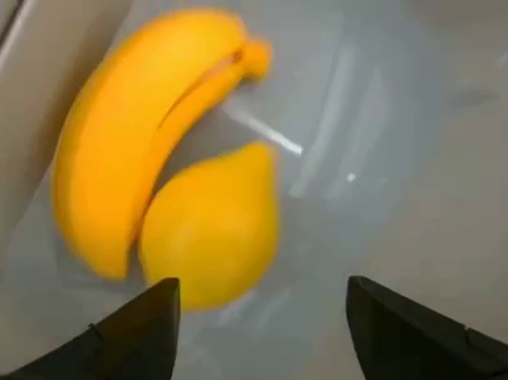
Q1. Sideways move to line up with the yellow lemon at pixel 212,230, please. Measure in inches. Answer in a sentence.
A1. The left/right displacement of the yellow lemon at pixel 212,230 relative to the tool tip is 0.5 inches left.

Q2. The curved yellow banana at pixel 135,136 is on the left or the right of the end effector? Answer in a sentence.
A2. The curved yellow banana at pixel 135,136 is positioned to the gripper's left.

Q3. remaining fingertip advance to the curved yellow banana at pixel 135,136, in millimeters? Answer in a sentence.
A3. The forward distance from the fingertips along the approach axis to the curved yellow banana at pixel 135,136 is 19 millimeters.

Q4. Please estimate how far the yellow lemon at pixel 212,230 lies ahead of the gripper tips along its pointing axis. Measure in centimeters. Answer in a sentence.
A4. In the pointing direction, the distance still to close between the jaws and the yellow lemon at pixel 212,230 is 1.1 centimeters.

